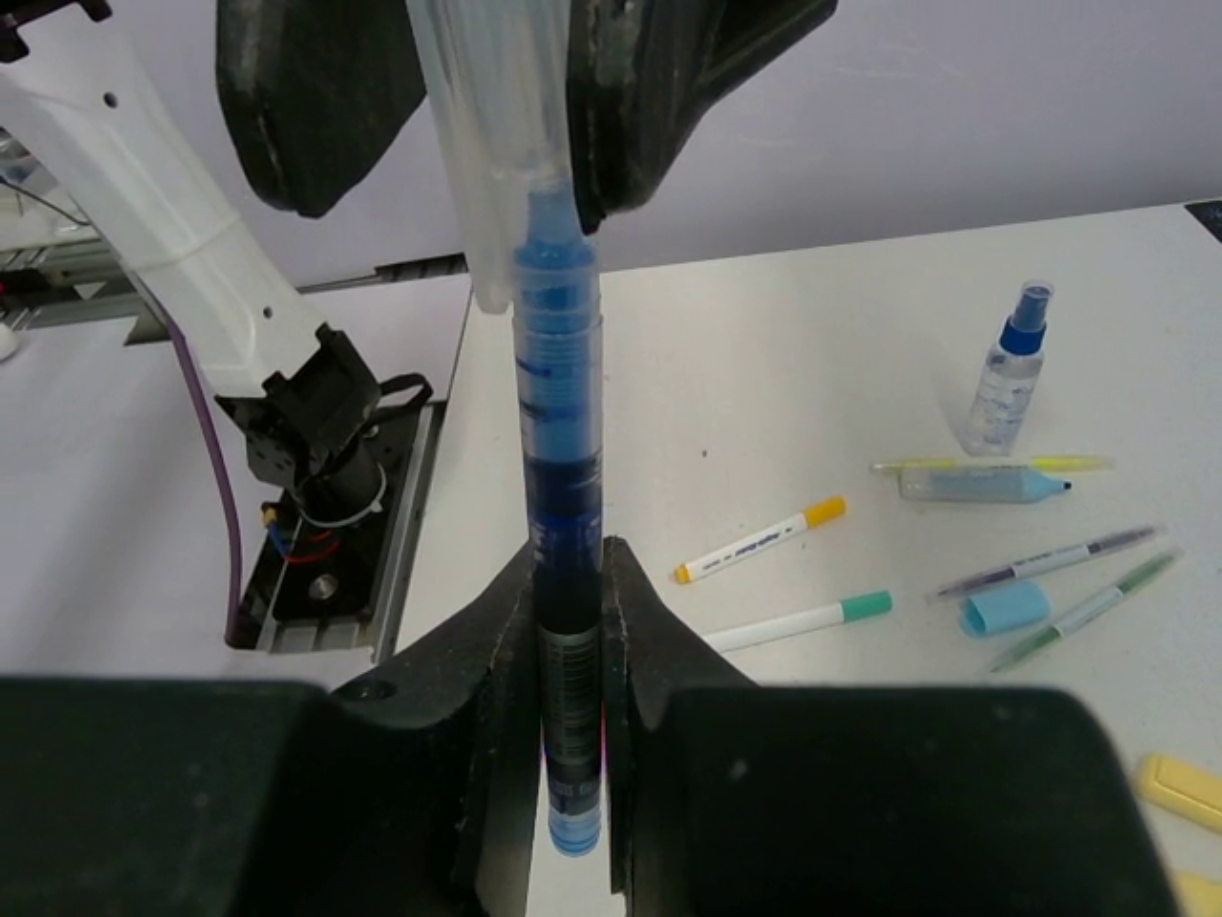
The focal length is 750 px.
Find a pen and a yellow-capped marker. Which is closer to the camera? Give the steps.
Pen: pixel (1138, 577), depth ≈ 43.3 cm
Yellow-capped marker: pixel (833, 507), depth ≈ 49.4 cm
Compare the depths: 43.3 < 49.4
Answer: pen
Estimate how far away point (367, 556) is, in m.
0.522
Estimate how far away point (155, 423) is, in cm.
67.3
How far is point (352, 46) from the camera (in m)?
0.078
